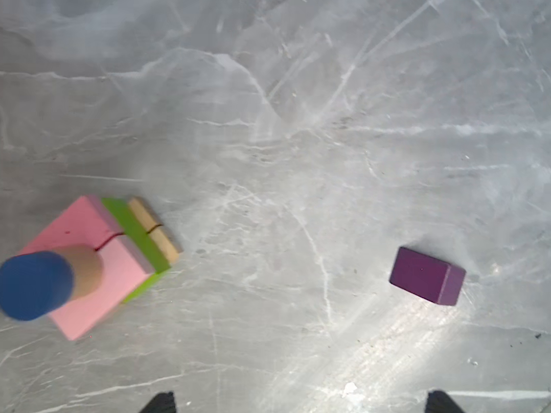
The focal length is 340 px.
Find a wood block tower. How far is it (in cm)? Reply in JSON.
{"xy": [120, 256], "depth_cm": 21.1}
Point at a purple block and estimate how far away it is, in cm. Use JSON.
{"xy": [425, 275], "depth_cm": 25.9}
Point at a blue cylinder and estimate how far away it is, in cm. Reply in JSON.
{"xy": [33, 285], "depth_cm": 16.6}
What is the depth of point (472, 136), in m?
0.279
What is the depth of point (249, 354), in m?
0.274
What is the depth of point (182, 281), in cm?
27.1
